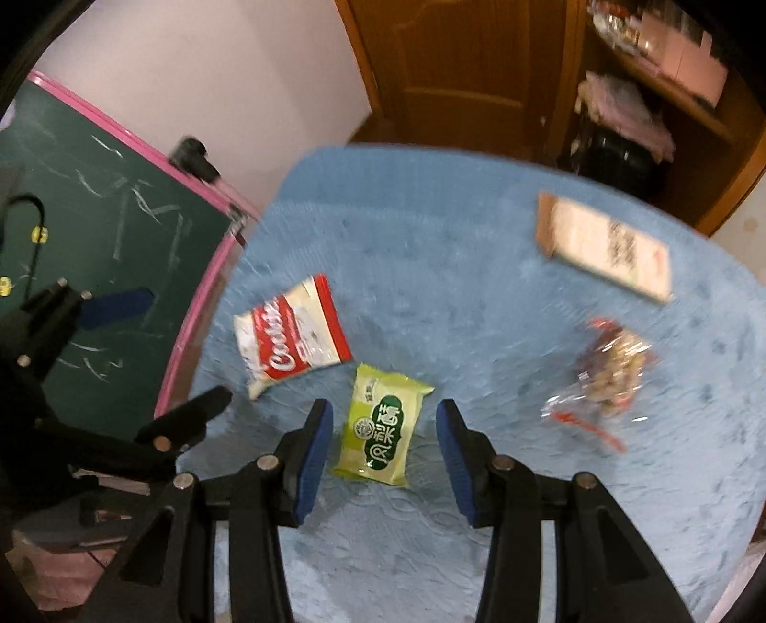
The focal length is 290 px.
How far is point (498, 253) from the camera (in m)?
0.193
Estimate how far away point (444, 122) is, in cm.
110.2
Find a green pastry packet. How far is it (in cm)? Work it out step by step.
Location: (387, 401)
Endpoints: (347, 418), (411, 435)
Span in the image = √((411 - 347)² + (435 - 418)²) = 66 px
True span ≈ 3.9 cm
Depth = focal length · true span / span in the image = 290 · 3.9 / 66 = 17.1 cm
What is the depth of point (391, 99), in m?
1.081
